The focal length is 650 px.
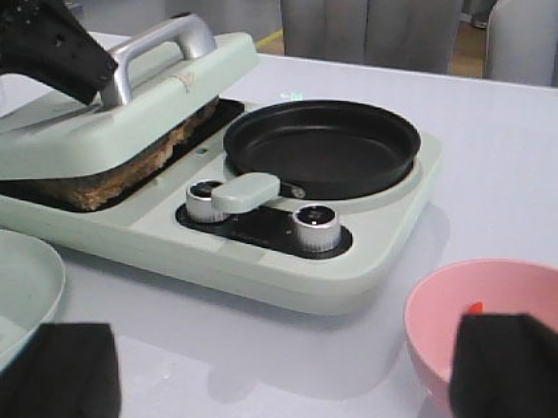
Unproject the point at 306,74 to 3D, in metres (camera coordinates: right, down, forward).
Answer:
(0.038, -0.190, 0.919)

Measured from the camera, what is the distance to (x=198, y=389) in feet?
1.34

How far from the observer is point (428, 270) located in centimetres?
51.0

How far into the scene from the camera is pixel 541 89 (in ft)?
2.79

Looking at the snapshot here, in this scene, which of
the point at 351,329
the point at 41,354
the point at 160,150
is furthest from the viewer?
the point at 160,150

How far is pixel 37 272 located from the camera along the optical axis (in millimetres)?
503

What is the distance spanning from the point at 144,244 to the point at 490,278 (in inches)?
9.19

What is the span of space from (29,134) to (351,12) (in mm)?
1420

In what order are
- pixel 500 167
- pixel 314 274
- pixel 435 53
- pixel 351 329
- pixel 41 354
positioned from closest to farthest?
pixel 41 354, pixel 314 274, pixel 351 329, pixel 500 167, pixel 435 53

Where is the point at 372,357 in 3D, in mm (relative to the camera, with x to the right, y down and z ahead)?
(61, 97, 431)

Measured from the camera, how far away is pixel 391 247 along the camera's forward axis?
0.44 meters

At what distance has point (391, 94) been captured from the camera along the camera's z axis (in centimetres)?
84.5

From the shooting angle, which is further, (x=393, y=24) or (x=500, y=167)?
(x=393, y=24)

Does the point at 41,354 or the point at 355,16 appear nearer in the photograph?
the point at 41,354

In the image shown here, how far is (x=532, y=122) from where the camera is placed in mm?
757

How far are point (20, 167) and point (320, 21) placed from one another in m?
1.39

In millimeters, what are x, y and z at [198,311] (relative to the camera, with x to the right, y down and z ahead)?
(-58, 73, 472)

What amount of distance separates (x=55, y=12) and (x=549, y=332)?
396 mm

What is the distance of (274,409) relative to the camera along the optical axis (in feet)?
1.30

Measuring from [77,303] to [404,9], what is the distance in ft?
4.76

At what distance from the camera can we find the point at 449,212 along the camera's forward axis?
1.922 ft

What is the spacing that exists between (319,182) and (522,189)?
25.0 cm

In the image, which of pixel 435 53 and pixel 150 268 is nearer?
pixel 150 268
